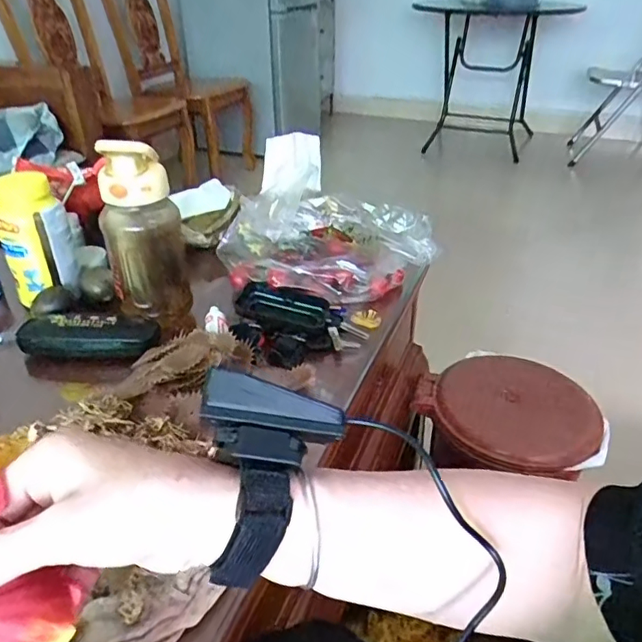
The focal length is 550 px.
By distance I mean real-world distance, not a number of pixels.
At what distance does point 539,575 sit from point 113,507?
218mm

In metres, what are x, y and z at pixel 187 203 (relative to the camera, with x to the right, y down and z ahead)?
(-0.214, -0.188, 0.878)

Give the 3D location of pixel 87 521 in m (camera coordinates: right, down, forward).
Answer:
(-0.099, 0.085, 0.232)

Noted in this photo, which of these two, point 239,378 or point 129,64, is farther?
point 129,64

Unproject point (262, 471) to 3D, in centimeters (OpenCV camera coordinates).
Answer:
(-2.7, 6.9, 25.2)

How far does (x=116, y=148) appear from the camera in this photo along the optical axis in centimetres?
57.0

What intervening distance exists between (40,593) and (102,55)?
102.78 inches

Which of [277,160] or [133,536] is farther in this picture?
[277,160]

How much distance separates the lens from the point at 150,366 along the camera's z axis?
565 millimetres

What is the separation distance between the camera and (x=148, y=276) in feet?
2.088

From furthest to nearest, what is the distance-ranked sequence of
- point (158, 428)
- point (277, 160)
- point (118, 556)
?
point (277, 160)
point (158, 428)
point (118, 556)

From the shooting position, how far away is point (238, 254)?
28.12 inches

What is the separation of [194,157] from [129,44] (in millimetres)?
536

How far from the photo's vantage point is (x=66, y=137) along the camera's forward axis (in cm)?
170.8

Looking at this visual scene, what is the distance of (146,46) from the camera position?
2.485m

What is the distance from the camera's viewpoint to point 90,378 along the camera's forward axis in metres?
0.633

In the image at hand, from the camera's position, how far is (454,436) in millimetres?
839

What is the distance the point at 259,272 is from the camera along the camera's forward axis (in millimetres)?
710

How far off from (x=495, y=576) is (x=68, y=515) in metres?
0.203

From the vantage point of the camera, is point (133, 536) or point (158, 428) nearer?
point (133, 536)

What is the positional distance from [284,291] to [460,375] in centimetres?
38.2

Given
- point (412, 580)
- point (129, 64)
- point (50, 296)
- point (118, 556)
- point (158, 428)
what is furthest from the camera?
point (129, 64)

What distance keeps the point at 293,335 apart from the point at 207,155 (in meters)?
2.240
